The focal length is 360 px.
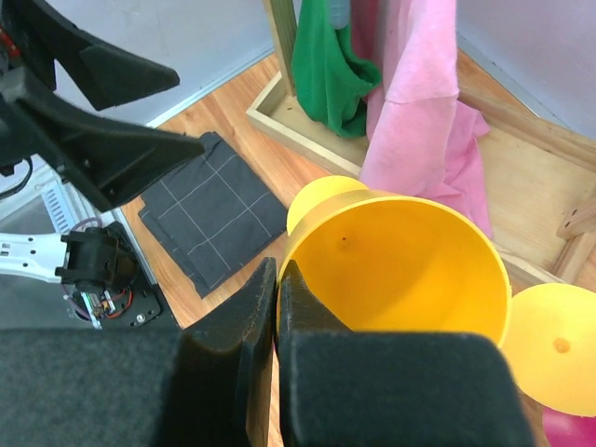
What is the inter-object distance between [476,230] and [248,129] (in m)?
0.619

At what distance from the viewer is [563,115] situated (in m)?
0.620

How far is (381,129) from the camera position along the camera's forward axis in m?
0.335

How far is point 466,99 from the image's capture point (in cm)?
60.9

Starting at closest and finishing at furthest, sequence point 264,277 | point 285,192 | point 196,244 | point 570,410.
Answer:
point 264,277
point 570,410
point 196,244
point 285,192

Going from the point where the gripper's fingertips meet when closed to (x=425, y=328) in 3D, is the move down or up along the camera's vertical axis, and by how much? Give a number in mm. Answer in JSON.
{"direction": "down", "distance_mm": 29}

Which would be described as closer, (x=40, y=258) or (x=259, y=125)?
(x=40, y=258)

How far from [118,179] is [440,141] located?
0.918 ft

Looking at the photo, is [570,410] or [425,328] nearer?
[425,328]

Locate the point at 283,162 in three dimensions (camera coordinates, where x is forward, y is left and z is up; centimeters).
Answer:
(66.5, 2.1, 10.7)

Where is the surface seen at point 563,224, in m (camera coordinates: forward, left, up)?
(0.542, -0.407, -0.006)

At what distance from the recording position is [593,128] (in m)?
0.589

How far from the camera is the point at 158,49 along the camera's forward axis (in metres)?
0.679

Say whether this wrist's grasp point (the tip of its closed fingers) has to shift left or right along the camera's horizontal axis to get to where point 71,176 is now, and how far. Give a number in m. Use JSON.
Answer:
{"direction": "left", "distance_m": 0.132}

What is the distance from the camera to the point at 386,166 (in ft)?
1.206

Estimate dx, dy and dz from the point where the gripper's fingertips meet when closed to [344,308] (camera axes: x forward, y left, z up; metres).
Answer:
(0.036, -0.031, -0.025)

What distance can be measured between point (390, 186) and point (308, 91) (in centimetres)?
24.4

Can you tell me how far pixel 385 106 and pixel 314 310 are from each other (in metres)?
0.261

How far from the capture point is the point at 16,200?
0.722m

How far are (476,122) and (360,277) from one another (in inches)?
20.58

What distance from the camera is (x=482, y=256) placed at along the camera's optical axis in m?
0.131

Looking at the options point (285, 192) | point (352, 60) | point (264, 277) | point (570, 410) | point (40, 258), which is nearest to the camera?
point (264, 277)

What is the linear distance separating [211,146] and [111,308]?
1.095 feet

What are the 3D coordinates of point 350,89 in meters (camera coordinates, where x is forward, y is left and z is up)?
(0.449, -0.069, 0.163)

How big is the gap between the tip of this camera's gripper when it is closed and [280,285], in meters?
0.033

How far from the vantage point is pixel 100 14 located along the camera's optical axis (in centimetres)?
57.5
